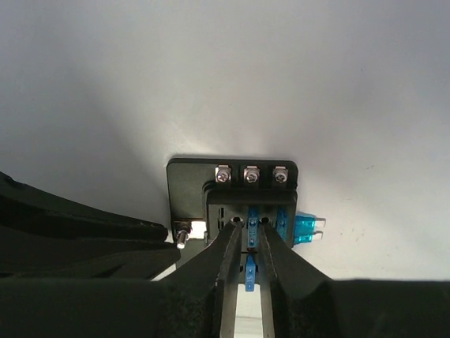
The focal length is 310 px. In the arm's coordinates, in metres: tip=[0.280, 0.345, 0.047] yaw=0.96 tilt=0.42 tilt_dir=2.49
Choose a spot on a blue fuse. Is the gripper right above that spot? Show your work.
Blue fuse: pixel (249, 262)
Going straight down, the gripper lands at: (243, 218)
Offset right in the picture ≈ 0.002 m
Offset up in the picture ≈ -0.028 m
Picture right, in the arm's axes = (cos(yaw), sin(yaw)) = (cos(0.96), sin(0.96)) = (0.574, 0.819)
Picture up, in the arm's axes = (-sin(yaw), cos(yaw)) = (-0.819, 0.574)
Move = offset right × picture right + offset up × picture up = 0.002 × (0.574, 0.819) + (-0.028) × (-0.819, 0.574) = (0.024, -0.014) m
Goal = tip + move = (0.280, 0.345) + (0.024, -0.014) = (0.304, 0.331) m
Distance to move = √(0.024² + (-0.014)²) = 0.028 m
Lined up (within 0.02 m)? 0.028 ≥ 0.02, so no
